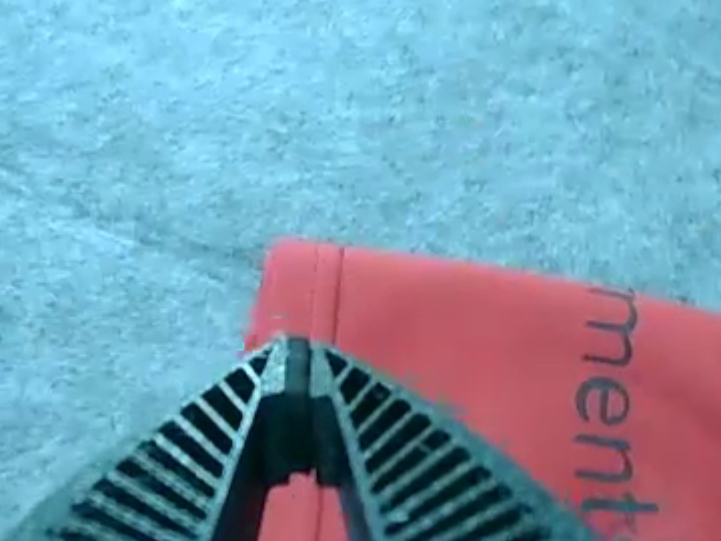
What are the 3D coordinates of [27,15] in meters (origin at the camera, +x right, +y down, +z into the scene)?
(-0.108, -0.083, 0.291)

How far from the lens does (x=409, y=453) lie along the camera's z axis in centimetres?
10.1

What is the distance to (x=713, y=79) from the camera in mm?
277

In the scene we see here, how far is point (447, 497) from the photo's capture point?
0.095m

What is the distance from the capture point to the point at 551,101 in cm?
27.3

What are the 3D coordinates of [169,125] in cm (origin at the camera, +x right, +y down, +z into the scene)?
(-5.7, -4.4, 27.0)

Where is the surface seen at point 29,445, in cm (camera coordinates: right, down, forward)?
(-8.1, 4.3, 22.6)

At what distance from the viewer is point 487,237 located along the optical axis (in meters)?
0.251

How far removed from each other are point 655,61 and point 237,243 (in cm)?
14.2

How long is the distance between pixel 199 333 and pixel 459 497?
15.4 centimetres

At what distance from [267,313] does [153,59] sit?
10.6 centimetres

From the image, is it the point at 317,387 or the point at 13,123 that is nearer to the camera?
the point at 317,387

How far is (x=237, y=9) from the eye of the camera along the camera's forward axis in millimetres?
292

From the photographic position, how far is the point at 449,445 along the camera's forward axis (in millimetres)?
100

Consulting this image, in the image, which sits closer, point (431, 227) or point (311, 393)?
point (311, 393)

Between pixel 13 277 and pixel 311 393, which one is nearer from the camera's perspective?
pixel 311 393

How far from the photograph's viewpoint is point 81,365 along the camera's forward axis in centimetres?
23.5

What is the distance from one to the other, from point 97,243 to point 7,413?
2.00 inches

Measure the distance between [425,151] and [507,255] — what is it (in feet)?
0.135

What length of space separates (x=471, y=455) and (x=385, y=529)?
0.044ft

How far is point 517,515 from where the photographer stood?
0.301 feet
